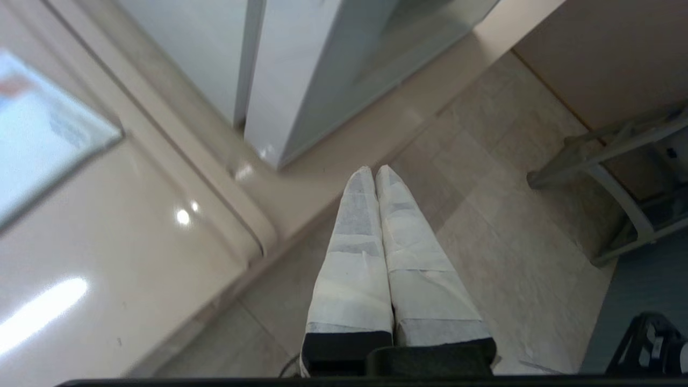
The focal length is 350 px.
[request] How far is the spot at pixel (22, 49) from me, looking through this camera? (Unit: inches) Just the number.
[reply] 10.3
[request] Pick the farther one: the spot at pixel (49, 351) or the spot at pixel (457, 135).
[reply] spot at pixel (457, 135)
[request] Checking: how far is the spot at pixel (69, 86) from my camera right now? (Unit: inches) Just the number.
[reply] 10.3
[request] Next, the distance between the spot at pixel (552, 239) and the spot at pixel (591, 101). (Unit: inches) Just the number.
[reply] 34.5
[request] Find the distance between the spot at pixel (626, 358) and the camera. (Unit: inches) Just the number.
[reply] 19.7
[request] How far is it from the spot at pixel (69, 86) over to the spot at pixel (626, 358)? (Unit: inches) Just the number.
[reply] 28.9
[request] Give me the depth of the spot at pixel (591, 101). (Unit: inches) Just the number.
[reply] 76.3
[request] Camera distance of the spot at pixel (552, 239)? (Unit: inches) Just the number.
[reply] 65.9
